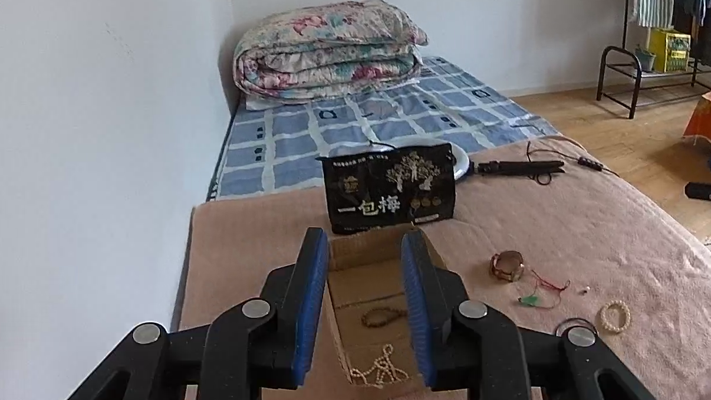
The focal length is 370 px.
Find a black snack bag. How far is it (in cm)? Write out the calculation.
Position in the image: (395, 186)
Opposite edges: (327, 197), (454, 180)
Span in pixels = √((454 - 327)² + (197 - 180)²) = 128 px
Physical span ≈ 23.5 cm
Depth = focal length · physical span / span in pixels = 370 · 23.5 / 128 = 67.9 cm
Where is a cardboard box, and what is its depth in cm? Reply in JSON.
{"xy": [365, 279], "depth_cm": 55.6}
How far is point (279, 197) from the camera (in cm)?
78.2
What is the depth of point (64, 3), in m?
0.30
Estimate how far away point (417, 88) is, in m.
1.43
